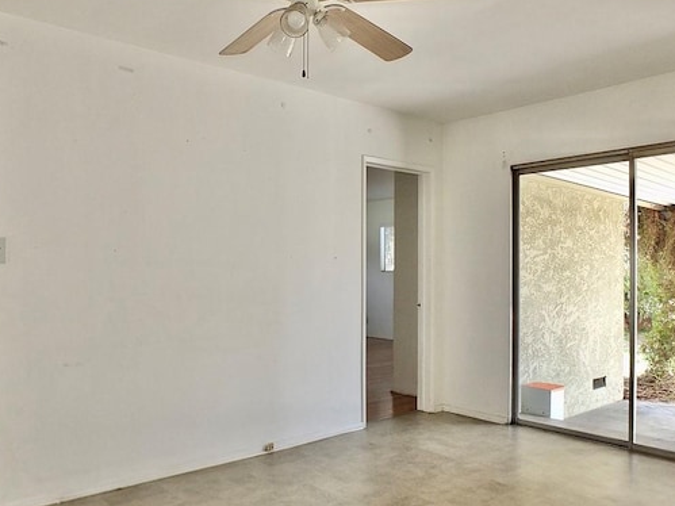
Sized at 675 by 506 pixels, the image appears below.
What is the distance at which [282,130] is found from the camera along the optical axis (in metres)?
3.95

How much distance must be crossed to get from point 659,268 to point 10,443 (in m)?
4.26

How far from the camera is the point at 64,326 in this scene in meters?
2.94

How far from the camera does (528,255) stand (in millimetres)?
4848

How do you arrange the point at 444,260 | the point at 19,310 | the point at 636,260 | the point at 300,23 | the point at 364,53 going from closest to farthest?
1. the point at 300,23
2. the point at 19,310
3. the point at 364,53
4. the point at 636,260
5. the point at 444,260

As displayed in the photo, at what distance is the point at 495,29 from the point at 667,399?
2895mm

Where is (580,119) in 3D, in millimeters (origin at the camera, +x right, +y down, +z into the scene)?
(1797, -984, 4310)

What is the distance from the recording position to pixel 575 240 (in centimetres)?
499

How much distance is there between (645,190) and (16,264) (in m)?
4.08

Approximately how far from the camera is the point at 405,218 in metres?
5.62

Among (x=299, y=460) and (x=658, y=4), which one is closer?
(x=658, y=4)

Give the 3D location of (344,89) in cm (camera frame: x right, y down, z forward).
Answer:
(4, -118, 414)

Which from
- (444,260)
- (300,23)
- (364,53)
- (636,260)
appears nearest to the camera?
(300,23)

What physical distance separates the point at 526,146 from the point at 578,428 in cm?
223

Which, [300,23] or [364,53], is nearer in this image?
[300,23]

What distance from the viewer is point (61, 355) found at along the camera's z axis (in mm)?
2925

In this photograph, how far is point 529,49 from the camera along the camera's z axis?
3.41m

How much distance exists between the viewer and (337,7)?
2192mm

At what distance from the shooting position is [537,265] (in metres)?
4.91

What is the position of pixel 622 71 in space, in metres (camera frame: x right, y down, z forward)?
(1.86, -1.18, 3.82)

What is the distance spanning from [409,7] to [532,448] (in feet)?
9.89

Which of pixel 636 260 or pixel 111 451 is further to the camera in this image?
pixel 636 260

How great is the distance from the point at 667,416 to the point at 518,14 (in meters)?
3.01
